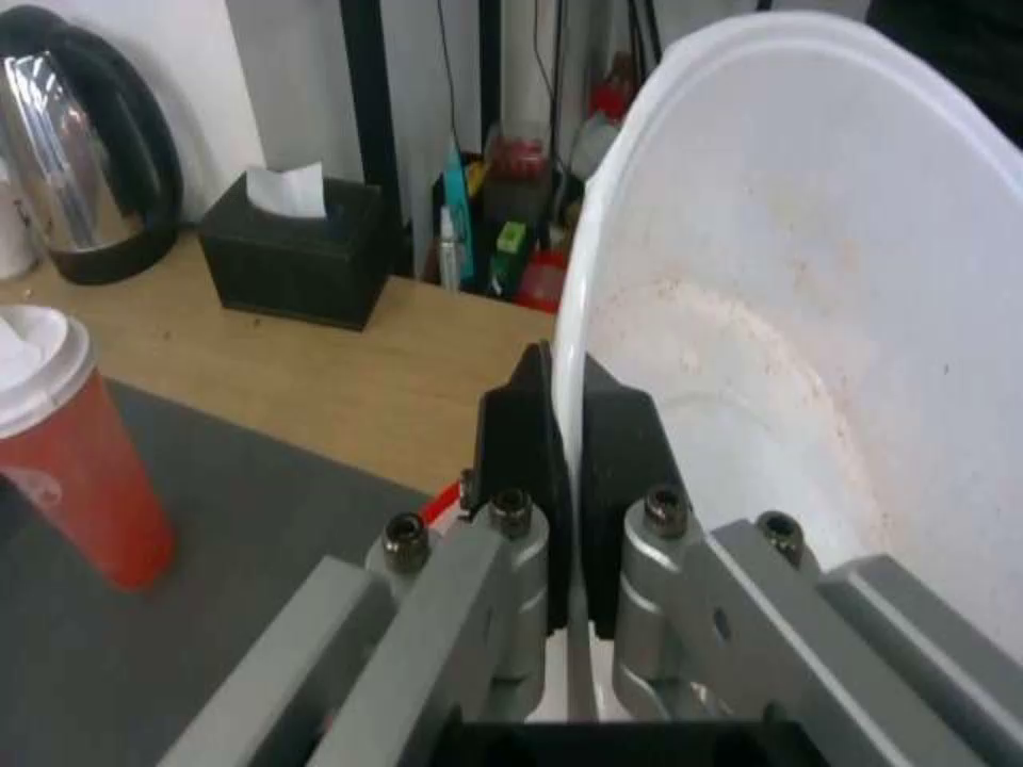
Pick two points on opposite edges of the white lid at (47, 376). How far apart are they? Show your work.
Real span: about 7.7 cm
Edges: (47, 308), (47, 415)
Span in pixels = 415 - 308 = 107 px
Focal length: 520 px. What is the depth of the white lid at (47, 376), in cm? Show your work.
Depth = focal length * real span / span in pixels = 520 * 7.7 / 107 = 37.4 cm
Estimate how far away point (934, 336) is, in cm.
18.9
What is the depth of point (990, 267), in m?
0.173
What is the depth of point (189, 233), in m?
0.801
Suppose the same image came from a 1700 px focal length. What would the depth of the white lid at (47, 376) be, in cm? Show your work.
Depth = focal length * real span / span in pixels = 1700 * 7.7 / 107 = 122.3 cm
